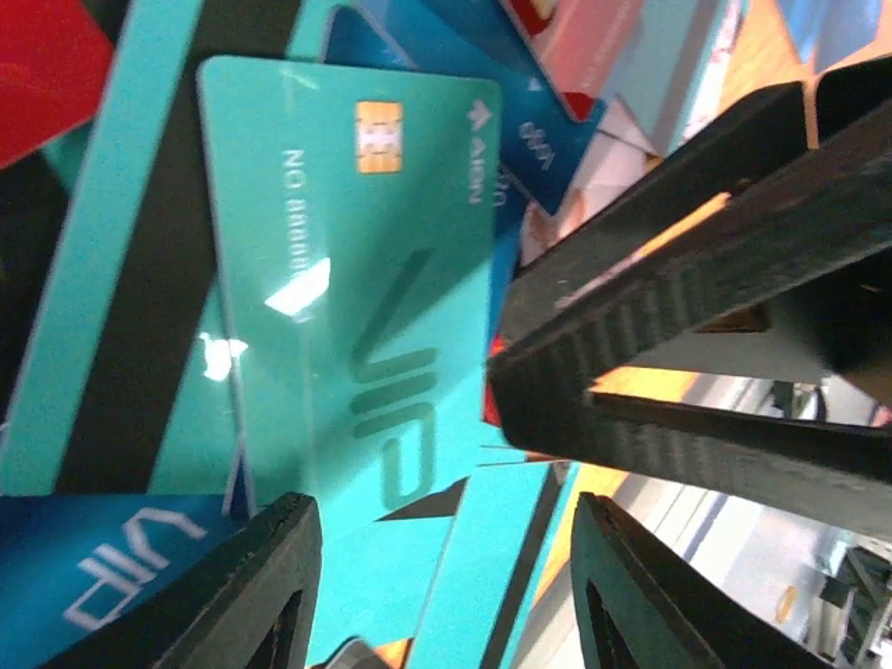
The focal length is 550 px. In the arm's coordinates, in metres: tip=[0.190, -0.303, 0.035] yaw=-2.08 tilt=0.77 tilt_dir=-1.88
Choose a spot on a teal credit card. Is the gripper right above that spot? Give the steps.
Teal credit card: at (351, 174)
Going straight down, the gripper lands at: (372, 473)
Gap right in the image ≈ -0.005 m
Gap up in the image ≈ 0.059 m
Image right, in the arm's axes = (cos(yaw), sin(yaw)) = (cos(-2.08), sin(-2.08)) = (-0.487, -0.873)
Image up, in the arm's axes = (-sin(yaw), cos(yaw)) = (0.873, -0.487)
Move = gap right × image right + gap up × image up = -0.005 × (-0.487, -0.873) + 0.059 × (0.873, -0.487) = (0.054, -0.024) m
Target = tip + move = (0.190, -0.303) + (0.054, -0.024) = (0.244, -0.327) m
Length of the move = √(0.054² + (-0.024)²) = 0.059 m
Lined up (within 0.02 m)? 0.059 ≥ 0.02, so no
